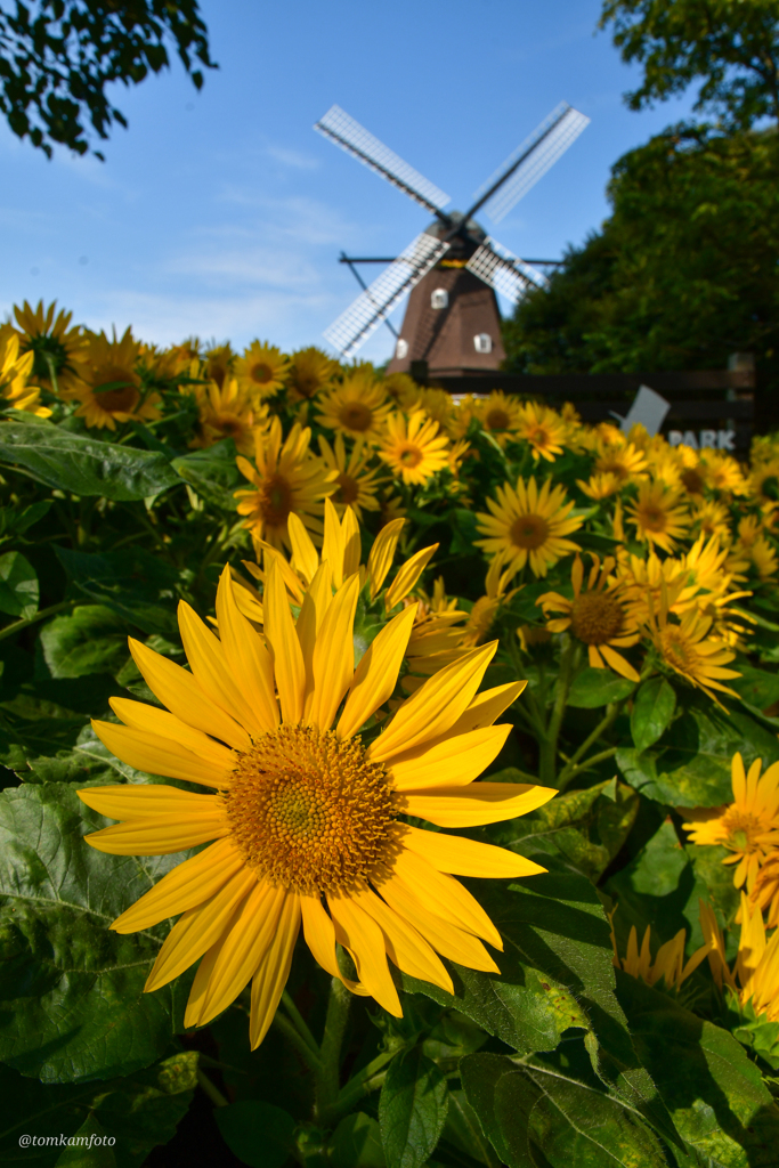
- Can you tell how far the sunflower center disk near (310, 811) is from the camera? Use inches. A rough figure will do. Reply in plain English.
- Seen from the camera, the sunflower center disk near (310, 811) lies at a depth of 11 in.
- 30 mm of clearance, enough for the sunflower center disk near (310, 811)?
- no
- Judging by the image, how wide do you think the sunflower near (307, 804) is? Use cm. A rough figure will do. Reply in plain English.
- In reality, the sunflower near (307, 804) is 16 cm wide.
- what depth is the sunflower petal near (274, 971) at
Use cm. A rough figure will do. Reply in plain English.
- The distance between the lens and the sunflower petal near (274, 971) is 27 cm.
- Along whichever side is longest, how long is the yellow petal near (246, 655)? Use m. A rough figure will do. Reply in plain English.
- The physical length of the yellow petal near (246, 655) comes to roughly 0.05 m.
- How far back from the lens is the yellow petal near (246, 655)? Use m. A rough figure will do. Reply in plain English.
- Relative to the camera, the yellow petal near (246, 655) sits at a depth of 0.28 m.
